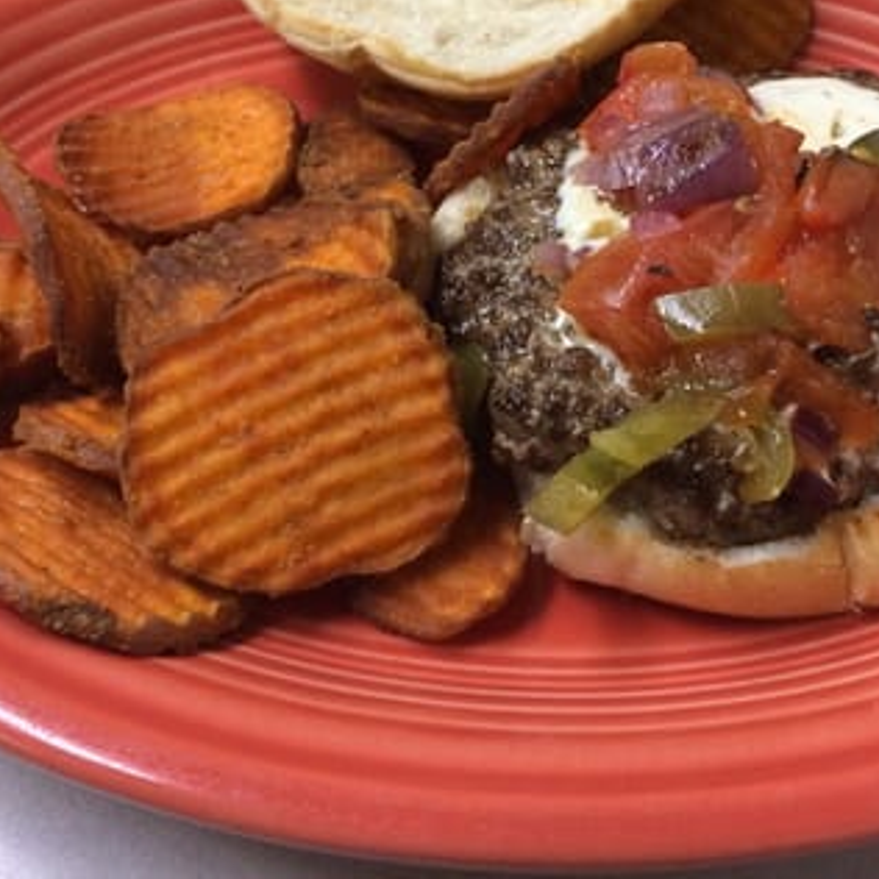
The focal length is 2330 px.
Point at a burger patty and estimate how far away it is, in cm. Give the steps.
Location: (579, 376)
Edges: (465, 235), (732, 543)
Apparent size = √((732 − 465)² + (543 − 235)²) = 408 px
Actual size ≈ 6.7 cm
Depth = focal length × actual size / apparent size = 2330 × 6.7 / 408 = 38.3 cm
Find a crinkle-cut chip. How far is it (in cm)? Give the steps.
Location: (296, 438)
Edges: (129, 504), (449, 374)
Apparent size = √((449 − 129)² + (504 − 374)²) = 345 px
Actual size ≈ 5.5 cm
Depth = focal length × actual size / apparent size = 2330 × 5.5 / 345 = 37.1 cm
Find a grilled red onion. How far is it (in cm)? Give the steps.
Location: (674, 162)
Edges: (579, 176), (749, 154)
Apparent size = √((749 − 579)² + (176 − 154)²) = 171 px
Actual size ≈ 2.8 cm
Depth = focal length × actual size / apparent size = 2330 × 2.8 / 171 = 38.2 cm
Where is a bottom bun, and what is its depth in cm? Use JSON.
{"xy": [835, 543], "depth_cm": 37.2}
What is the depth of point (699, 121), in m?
0.391
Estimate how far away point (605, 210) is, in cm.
39.5
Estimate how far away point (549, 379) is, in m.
0.378
